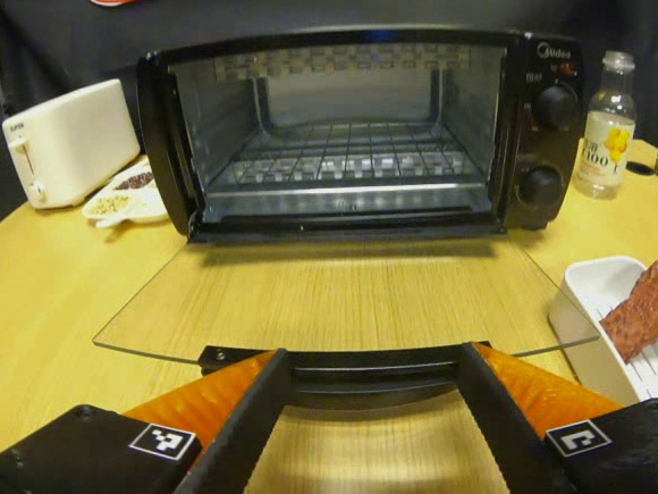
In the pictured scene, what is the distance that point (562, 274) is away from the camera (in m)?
0.247

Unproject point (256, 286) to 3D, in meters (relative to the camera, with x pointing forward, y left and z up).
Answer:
(0.280, 0.057, -0.036)

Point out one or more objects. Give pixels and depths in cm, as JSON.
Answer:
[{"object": "white toaster", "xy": [68, 139], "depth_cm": 36.8}, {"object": "black electric oven", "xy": [359, 127], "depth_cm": 43.3}, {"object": "bottle", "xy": [608, 127], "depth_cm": 26.9}]

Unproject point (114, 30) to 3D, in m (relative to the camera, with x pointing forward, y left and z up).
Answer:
(0.467, 0.423, 0.425)

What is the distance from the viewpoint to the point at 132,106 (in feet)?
1.792

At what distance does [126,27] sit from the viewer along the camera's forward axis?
0.468 m

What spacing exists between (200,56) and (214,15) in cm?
41.0

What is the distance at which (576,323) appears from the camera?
0.175 meters

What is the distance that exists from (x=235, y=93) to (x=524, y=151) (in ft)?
0.962

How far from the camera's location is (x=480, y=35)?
0.598ft

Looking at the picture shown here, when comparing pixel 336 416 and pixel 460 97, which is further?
pixel 460 97

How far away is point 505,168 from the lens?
0.243 meters

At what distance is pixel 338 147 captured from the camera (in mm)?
383

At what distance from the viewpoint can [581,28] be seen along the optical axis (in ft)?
1.415

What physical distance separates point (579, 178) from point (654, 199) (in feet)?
0.386

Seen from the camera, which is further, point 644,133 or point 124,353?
point 644,133

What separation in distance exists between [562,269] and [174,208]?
1.068 feet

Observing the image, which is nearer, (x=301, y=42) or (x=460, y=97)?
(x=301, y=42)
